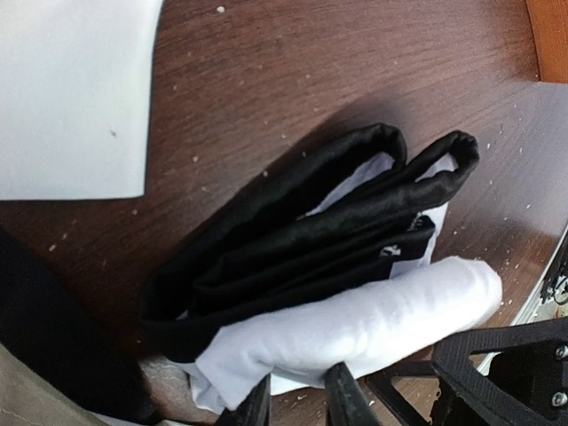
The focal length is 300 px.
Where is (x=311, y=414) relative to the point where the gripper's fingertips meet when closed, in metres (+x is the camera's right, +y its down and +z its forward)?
(0.009, 0.051, 0.044)

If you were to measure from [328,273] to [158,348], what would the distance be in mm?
63

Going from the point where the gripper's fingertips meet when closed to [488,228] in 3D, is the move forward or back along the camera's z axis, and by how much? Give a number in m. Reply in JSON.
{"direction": "forward", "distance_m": 0.085}

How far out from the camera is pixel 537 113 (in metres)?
0.192

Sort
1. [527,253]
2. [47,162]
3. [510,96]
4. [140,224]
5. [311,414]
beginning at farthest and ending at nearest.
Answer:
[527,253]
[510,96]
[311,414]
[140,224]
[47,162]

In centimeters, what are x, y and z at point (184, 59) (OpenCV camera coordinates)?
(-2.9, -4.4, 7.0)

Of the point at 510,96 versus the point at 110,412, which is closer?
the point at 110,412

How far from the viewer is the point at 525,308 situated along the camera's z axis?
330 mm

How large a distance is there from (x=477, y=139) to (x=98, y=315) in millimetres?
196

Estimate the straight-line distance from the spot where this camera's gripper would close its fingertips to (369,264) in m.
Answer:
0.046

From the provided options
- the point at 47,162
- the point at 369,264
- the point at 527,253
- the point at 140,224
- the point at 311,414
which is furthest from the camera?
the point at 527,253

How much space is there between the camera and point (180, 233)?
8.3cm

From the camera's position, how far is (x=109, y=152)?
6.1cm

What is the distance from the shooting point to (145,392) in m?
0.086

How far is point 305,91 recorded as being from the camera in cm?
9.0

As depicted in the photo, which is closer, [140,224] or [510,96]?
[140,224]

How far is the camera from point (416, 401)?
0.209 meters

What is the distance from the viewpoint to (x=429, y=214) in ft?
0.349

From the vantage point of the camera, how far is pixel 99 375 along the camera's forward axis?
0.071m

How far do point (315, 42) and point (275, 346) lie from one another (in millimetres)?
94

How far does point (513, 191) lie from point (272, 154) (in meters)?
0.205

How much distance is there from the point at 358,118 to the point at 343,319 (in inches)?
2.72

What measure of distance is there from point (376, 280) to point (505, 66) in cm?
17.6

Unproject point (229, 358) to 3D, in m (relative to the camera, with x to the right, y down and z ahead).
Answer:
(-0.017, 0.037, 0.074)

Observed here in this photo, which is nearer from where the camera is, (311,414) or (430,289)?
(430,289)

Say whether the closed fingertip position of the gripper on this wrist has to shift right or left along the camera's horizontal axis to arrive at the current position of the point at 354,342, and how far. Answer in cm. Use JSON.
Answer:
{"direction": "right", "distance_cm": 1.7}

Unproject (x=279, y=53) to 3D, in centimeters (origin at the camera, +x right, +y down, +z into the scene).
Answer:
(-0.4, -5.2, 8.2)
